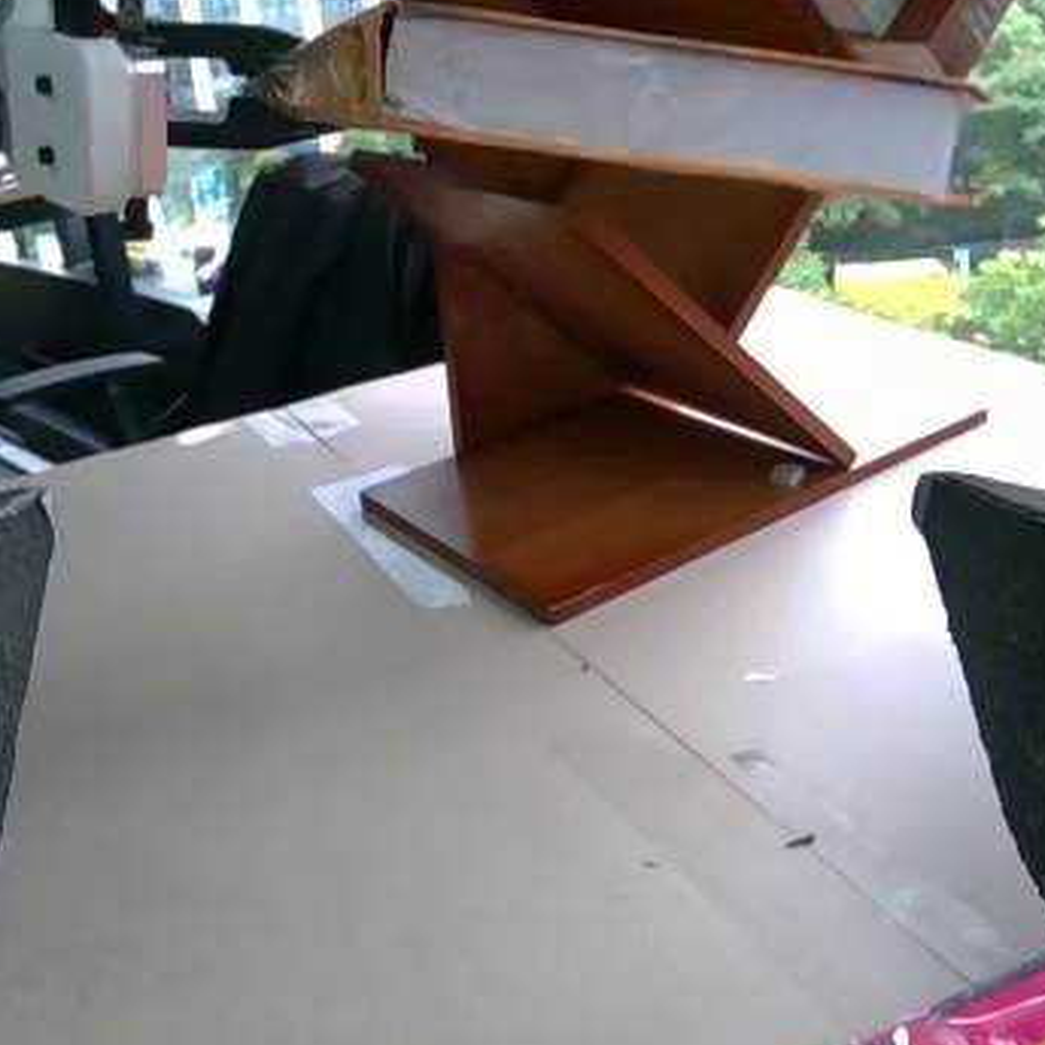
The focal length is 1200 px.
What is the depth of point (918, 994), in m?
0.300
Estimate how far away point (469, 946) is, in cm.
33.5
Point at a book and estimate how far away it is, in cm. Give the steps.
Pixel: (478, 77)
Opposite edges: (294, 53), (957, 140)
Size in pixels = sqrt((957 - 294)^2 + (140 - 53)^2) = 669 px
Actual size: about 21.0 cm
Distance from the camera = focal length * actual size / size in pixels = 1200 * 21.0 / 669 = 37.7 cm
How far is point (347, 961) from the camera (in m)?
0.333
